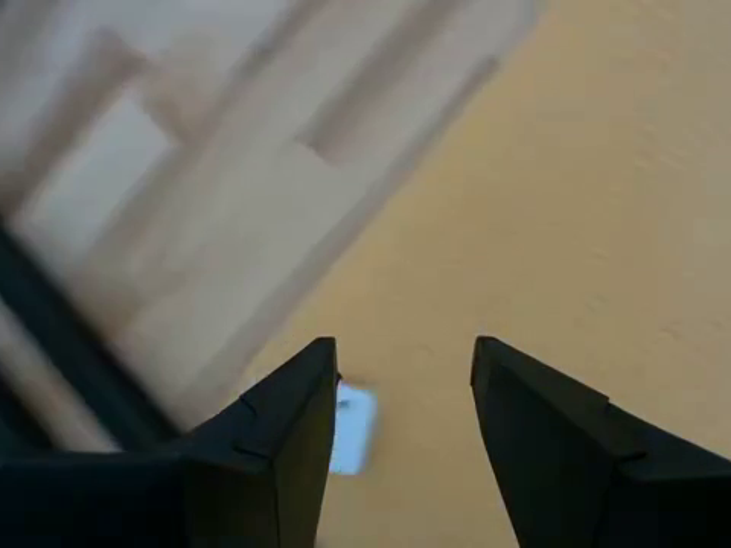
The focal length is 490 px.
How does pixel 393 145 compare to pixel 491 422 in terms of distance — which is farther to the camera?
pixel 393 145

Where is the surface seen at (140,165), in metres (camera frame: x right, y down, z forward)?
(-0.114, -0.055, 0.245)

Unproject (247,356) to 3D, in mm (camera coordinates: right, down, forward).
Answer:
(-55, 39, 228)

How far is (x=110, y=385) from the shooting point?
226mm

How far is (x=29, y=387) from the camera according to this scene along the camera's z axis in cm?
24.2

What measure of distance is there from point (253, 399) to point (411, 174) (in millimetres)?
161

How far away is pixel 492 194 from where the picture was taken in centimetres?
21.2

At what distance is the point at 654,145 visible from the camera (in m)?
0.20

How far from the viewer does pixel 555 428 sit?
0.07m

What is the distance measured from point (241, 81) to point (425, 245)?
0.395ft

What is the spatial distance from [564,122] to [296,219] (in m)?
0.12

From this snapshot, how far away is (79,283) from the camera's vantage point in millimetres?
248

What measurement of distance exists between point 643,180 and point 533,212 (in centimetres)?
4.4

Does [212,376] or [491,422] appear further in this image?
[212,376]

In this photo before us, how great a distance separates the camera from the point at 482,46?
21.6 centimetres

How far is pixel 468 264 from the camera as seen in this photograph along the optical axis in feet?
0.70

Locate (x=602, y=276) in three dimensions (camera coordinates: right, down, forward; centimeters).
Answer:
(9.5, 0.1, 20.2)

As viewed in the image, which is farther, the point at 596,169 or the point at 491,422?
the point at 596,169

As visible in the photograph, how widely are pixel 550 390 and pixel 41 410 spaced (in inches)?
10.04

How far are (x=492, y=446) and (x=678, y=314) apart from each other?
0.14 m

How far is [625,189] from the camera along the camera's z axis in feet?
0.66
